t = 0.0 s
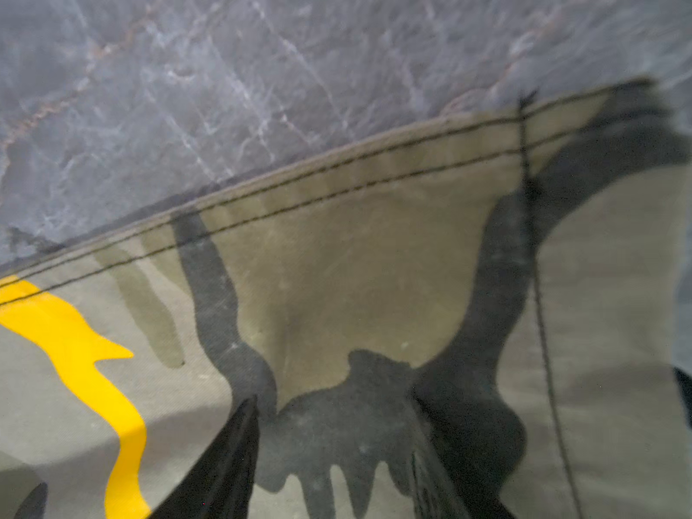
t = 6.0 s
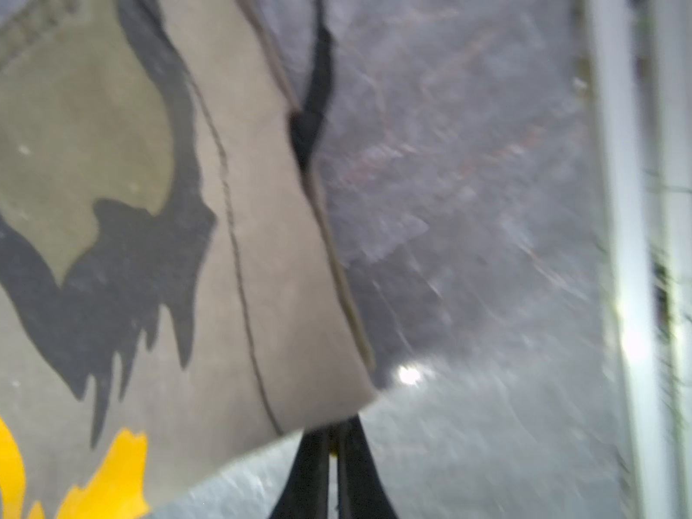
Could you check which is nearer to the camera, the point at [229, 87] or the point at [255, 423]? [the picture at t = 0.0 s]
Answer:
The point at [229, 87]
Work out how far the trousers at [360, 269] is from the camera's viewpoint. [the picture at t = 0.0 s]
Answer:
~0.085 m
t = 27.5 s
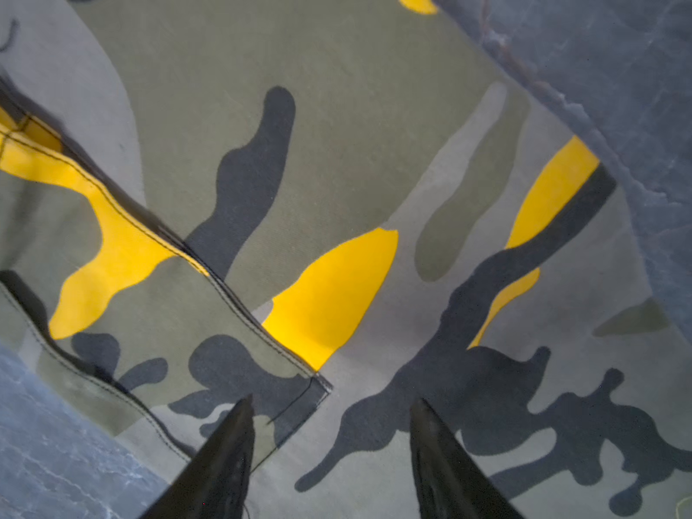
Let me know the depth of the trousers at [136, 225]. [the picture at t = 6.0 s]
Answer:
~0.088 m
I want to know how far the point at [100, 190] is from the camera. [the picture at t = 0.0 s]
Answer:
~0.086 m
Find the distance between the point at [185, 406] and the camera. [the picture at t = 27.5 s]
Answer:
~0.149 m
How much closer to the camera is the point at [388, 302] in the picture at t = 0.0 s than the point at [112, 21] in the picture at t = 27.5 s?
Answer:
0.025 m
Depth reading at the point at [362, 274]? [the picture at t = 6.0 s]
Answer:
~0.094 m
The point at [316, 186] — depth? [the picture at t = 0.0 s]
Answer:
~0.078 m
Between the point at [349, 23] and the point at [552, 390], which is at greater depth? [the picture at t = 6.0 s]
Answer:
The point at [552, 390]
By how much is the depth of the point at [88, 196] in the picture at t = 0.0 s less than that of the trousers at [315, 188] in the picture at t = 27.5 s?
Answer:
0.038 m
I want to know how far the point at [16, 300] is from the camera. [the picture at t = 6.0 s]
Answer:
~0.099 m
